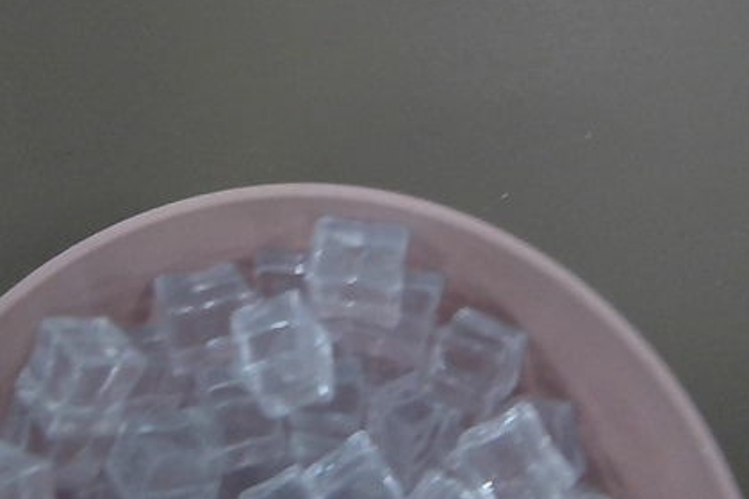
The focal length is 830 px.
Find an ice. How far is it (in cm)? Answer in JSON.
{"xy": [82, 369], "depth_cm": 21.0}
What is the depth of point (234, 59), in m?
0.314
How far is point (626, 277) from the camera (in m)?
0.290
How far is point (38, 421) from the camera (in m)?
0.210
